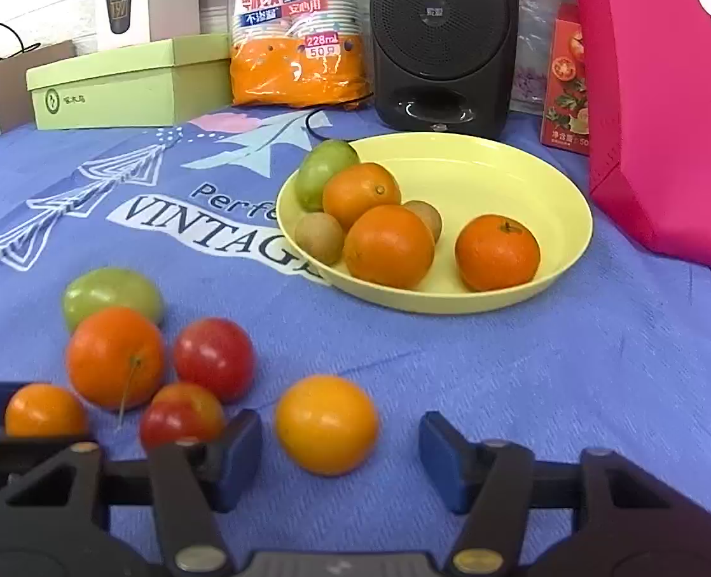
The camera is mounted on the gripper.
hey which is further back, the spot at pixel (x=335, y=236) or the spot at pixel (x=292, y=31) The spot at pixel (x=292, y=31)
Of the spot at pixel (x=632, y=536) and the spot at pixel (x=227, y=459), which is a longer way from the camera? The spot at pixel (x=227, y=459)
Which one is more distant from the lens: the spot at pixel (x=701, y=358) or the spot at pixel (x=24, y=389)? The spot at pixel (x=701, y=358)
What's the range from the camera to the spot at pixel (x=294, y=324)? 21.3cm
